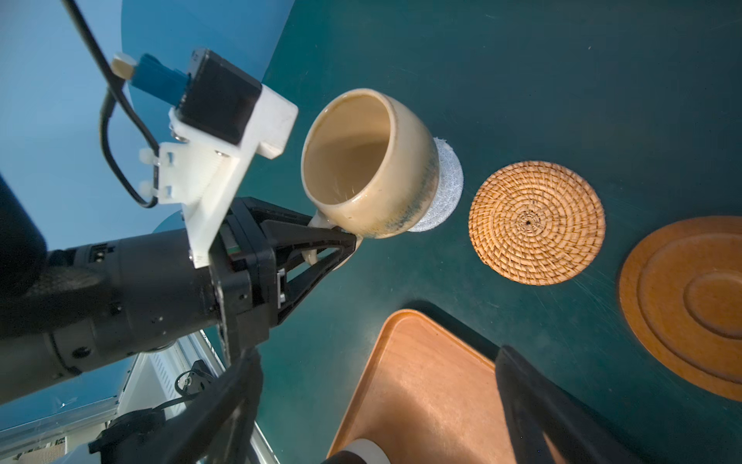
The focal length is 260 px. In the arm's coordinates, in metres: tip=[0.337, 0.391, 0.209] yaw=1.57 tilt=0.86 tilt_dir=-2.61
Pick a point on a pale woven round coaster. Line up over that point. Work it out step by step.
Pale woven round coaster: pixel (537, 218)
Where the gripper would land: (469, 312)
Gap right in the image ~ 0.067 m
Gap up in the image ~ 0.079 m
Image right, in the arm's axes = (cos(yaw), sin(yaw)) = (cos(1.57), sin(1.57)) = (0.001, 1.000)
Image up, in the arm's axes = (-sin(yaw), cos(yaw)) = (-1.000, 0.001)
Move = gap right * image right + gap up * image up = 0.067 * (0.001, 1.000) + 0.079 * (-1.000, 0.001) = (-0.079, 0.067) m
New position = tip + move = (0.337, 0.391) + (-0.079, 0.067) = (0.258, 0.458) m
Length of the move = sqrt((-0.079)**2 + 0.067**2) = 0.104 m
Lined up before moving (within 0.02 m)? 0.104 >= 0.02, so no
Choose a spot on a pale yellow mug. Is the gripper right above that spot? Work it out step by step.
Pale yellow mug: pixel (395, 166)
Where the gripper would land: (469, 312)
Gap right in the image ~ -0.011 m
Gap up in the image ~ 0.093 m
Image right, in the arm's axes = (cos(yaw), sin(yaw)) = (cos(1.57), sin(1.57)) = (0.001, 1.000)
Image up, in the arm's axes = (-sin(yaw), cos(yaw)) = (-1.000, 0.001)
Move = gap right * image right + gap up * image up = -0.011 * (0.001, 1.000) + 0.093 * (-1.000, 0.001) = (-0.093, -0.011) m
New position = tip + move = (0.337, 0.391) + (-0.093, -0.011) = (0.244, 0.380) m
Length of the move = sqrt((-0.093)**2 + (-0.011)**2) = 0.094 m
Lined up (within 0.02 m)? 0.094 >= 0.02, so no
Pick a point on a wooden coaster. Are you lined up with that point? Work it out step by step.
Wooden coaster: pixel (681, 273)
Where the gripper would land: (469, 312)
Gap right in the image ~ 0.149 m
Gap up in the image ~ 0.031 m
Image right, in the arm's axes = (cos(yaw), sin(yaw)) = (cos(1.57), sin(1.57)) = (0.001, 1.000)
Image up, in the arm's axes = (-sin(yaw), cos(yaw)) = (-1.000, 0.001)
Move = gap right * image right + gap up * image up = 0.149 * (0.001, 1.000) + 0.031 * (-1.000, 0.001) = (-0.031, 0.149) m
New position = tip + move = (0.337, 0.391) + (-0.031, 0.149) = (0.306, 0.540) m
Length of the move = sqrt((-0.031)**2 + 0.149**2) = 0.152 m
Lined up (within 0.02 m)? 0.152 >= 0.02, so no
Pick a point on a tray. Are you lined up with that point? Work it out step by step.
Tray: pixel (426, 406)
Where the gripper would land: (469, 312)
Gap right in the image ~ -0.049 m
Gap up in the image ~ -0.086 m
Image right, in the arm's axes = (cos(yaw), sin(yaw)) = (cos(1.57), sin(1.57)) = (0.001, 1.000)
Image up, in the arm's axes = (-sin(yaw), cos(yaw)) = (-1.000, 0.001)
Move = gap right * image right + gap up * image up = -0.049 * (0.001, 1.000) + (-0.086) * (-1.000, 0.001) = (0.086, -0.049) m
New position = tip + move = (0.337, 0.391) + (0.086, -0.049) = (0.423, 0.342) m
Length of the move = sqrt(0.086**2 + (-0.049)**2) = 0.099 m
Lined up (within 0.02 m)? 0.099 >= 0.02, so no
